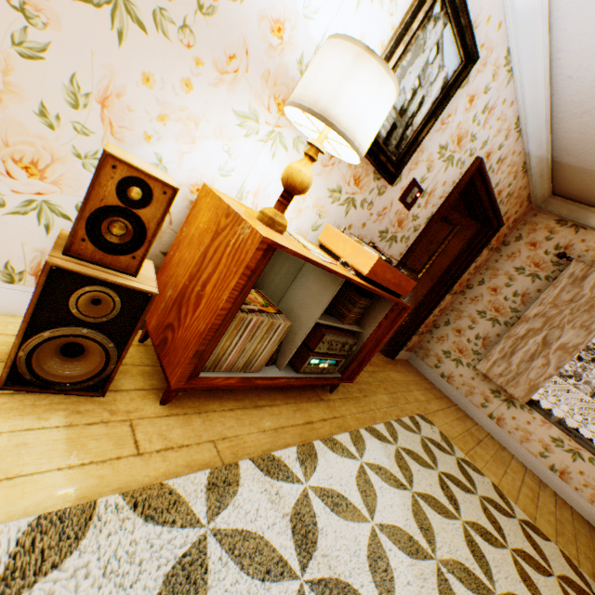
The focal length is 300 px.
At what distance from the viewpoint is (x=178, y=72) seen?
1251mm

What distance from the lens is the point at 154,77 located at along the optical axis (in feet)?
4.00

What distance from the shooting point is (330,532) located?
135 cm

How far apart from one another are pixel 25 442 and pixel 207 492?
652 mm

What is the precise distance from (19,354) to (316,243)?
5.87ft

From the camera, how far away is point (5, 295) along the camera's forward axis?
53.0 inches

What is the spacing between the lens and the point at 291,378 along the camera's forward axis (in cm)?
193

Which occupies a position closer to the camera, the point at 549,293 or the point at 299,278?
the point at 299,278

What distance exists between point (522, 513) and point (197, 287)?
3.36 meters

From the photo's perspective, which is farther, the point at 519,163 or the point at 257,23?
the point at 519,163

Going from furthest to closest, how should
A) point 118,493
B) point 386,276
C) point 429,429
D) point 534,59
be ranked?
point 429,429, point 534,59, point 386,276, point 118,493

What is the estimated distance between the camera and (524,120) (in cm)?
288

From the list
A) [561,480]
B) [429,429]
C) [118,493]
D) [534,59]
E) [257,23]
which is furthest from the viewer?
[561,480]

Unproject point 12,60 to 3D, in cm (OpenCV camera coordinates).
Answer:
(-95, -79, 99)

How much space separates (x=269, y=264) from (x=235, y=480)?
1.12 meters

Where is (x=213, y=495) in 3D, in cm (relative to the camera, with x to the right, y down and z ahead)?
(-34, 79, 119)

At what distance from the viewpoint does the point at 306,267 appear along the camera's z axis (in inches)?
77.2

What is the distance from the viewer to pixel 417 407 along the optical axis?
346 cm

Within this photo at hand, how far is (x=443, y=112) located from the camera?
7.43 ft

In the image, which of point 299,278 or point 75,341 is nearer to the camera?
point 75,341

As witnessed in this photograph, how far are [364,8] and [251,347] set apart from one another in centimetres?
184

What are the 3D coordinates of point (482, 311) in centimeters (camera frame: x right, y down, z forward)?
(284, 22, 456)

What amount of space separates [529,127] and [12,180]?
4.10m
